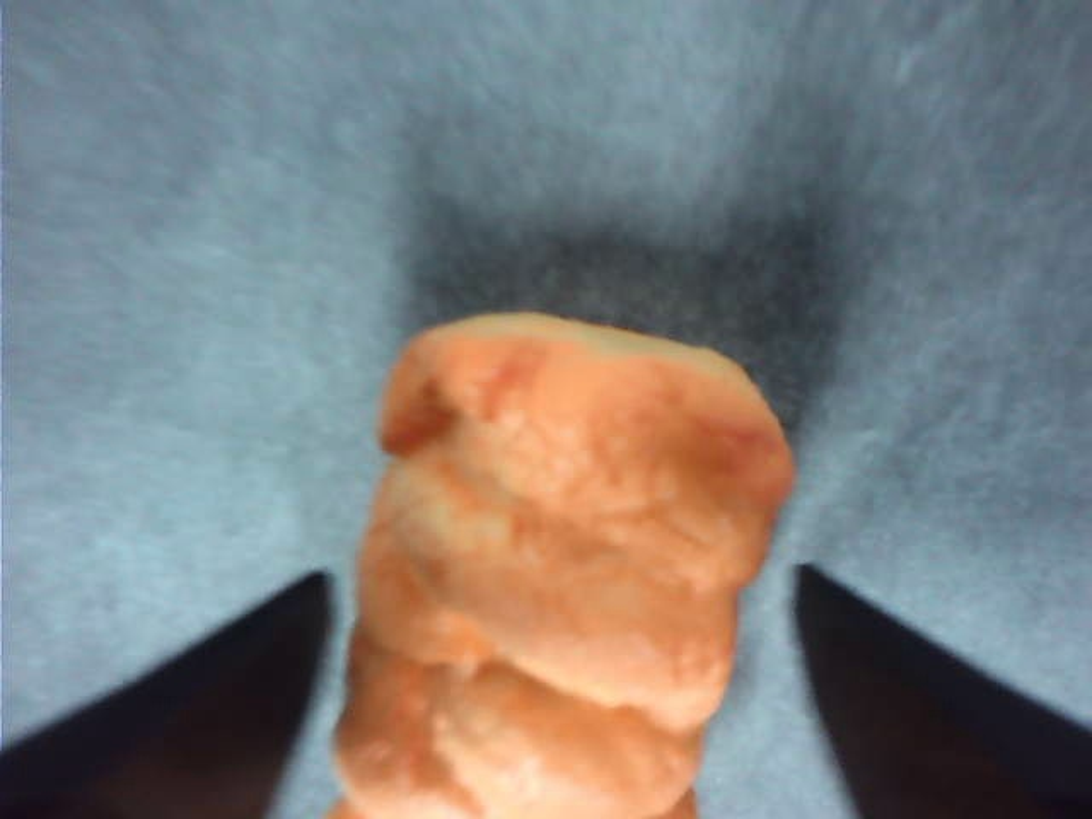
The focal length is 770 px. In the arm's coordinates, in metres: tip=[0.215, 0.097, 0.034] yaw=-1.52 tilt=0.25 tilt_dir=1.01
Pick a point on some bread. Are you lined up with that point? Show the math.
Bread: at (563, 582)
Going straight down, the gripper lands at: (565, 591)
Error right in the picture ≈ 0.006 m
Error up in the picture ≈ 0.019 m
Picture right, in the arm's axes = (cos(yaw), sin(yaw)) = (cos(-1.52), sin(-1.52)) = (0.051, -0.999)
Picture up, in the arm's axes = (-sin(yaw), cos(yaw)) = (0.999, 0.051)
Move = error right × picture right + error up × picture up = 0.006 × (0.051, -0.999) + 0.019 × (0.999, 0.051) = (0.019, -0.005) m
New position = tip + move = (0.215, 0.097) + (0.019, -0.005) = (0.234, 0.092) m
Distance to move = √(0.019² + (-0.005)²) = 0.01965 m
Lined up (within 0.02 m)? 0.01965 < 0.02, so yes
